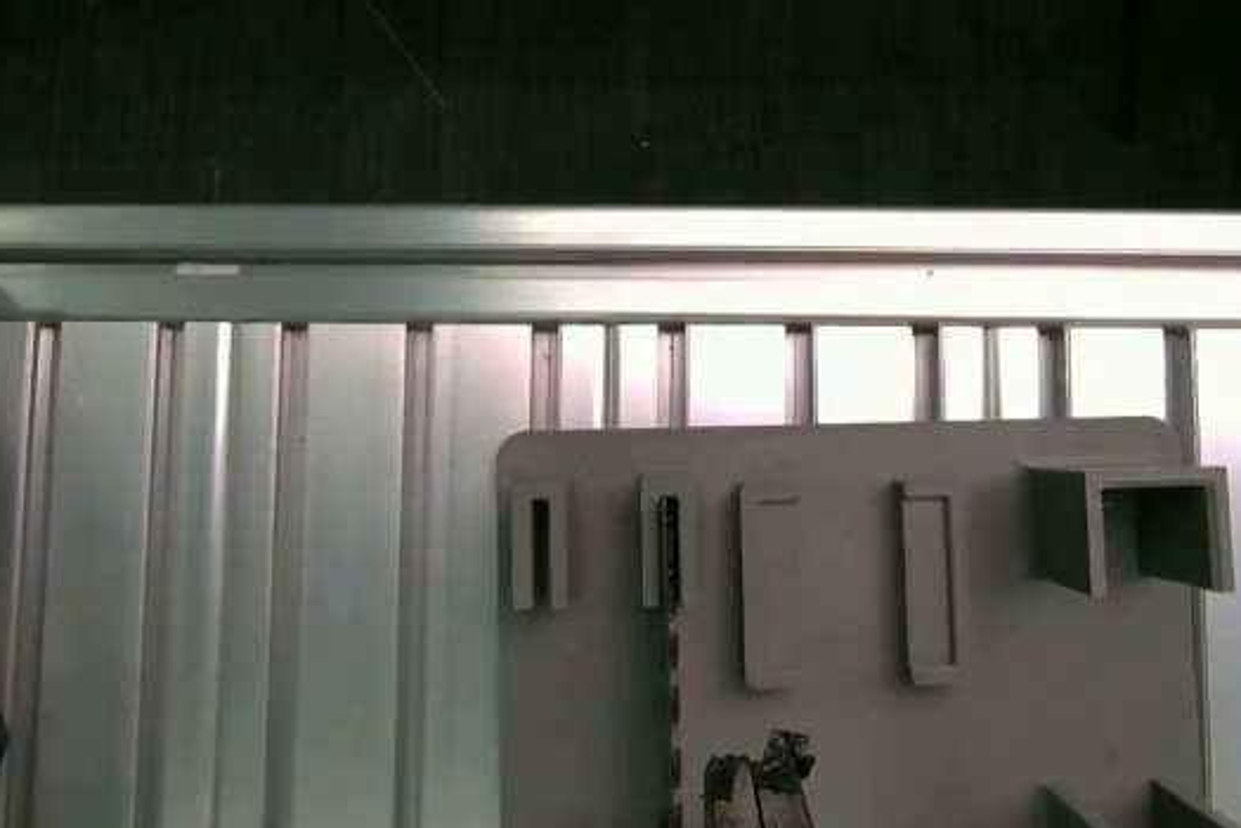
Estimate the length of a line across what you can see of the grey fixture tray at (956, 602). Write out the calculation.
Physical size: about 20.9 cm
Opposite edges: (502, 680), (1199, 672)
Apparent size = sqrt((1199 - 502)^2 + (680 - 672)^2) = 697 px
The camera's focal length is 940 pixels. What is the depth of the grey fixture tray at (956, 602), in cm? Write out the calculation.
Distance from the camera = focal length * physical size / apparent size = 940 * 20.9 / 697 = 28.2 cm
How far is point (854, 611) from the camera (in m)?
0.278
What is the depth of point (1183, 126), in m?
1.081
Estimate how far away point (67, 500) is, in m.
0.285
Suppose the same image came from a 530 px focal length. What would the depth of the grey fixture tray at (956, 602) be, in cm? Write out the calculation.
Distance from the camera = focal length * physical size / apparent size = 530 * 20.9 / 697 = 15.9 cm
